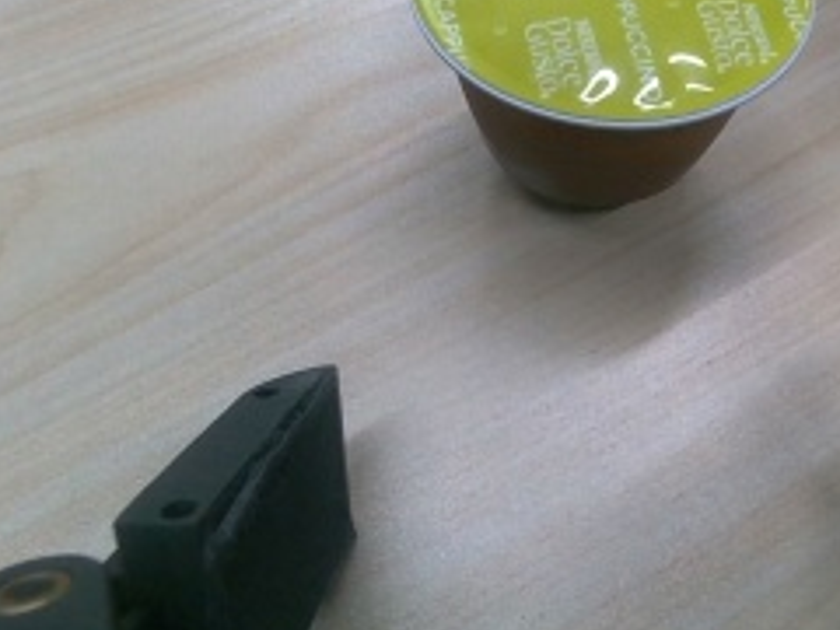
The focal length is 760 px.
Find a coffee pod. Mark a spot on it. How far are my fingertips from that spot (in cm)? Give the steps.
Where the fingertips would meet: pixel (597, 418), depth: about 11.4 cm
Coffee pod: pixel (610, 43), depth: about 9.6 cm
Ahead = object depth - fingertip depth = 9.6 - 11.4 = -1.8 cm
Right of the fingertips: about 0.0 cm
Down from the fingertips: about -4.9 cm
Total distance = sqrt(ahead^2 + right^2 + down^2) = sqrt((-1.8)^2 + 0.0^2 + (-4.9)^2) = 5.2 cm
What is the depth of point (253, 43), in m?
0.142
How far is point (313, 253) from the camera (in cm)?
12.5
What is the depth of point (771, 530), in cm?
10.9
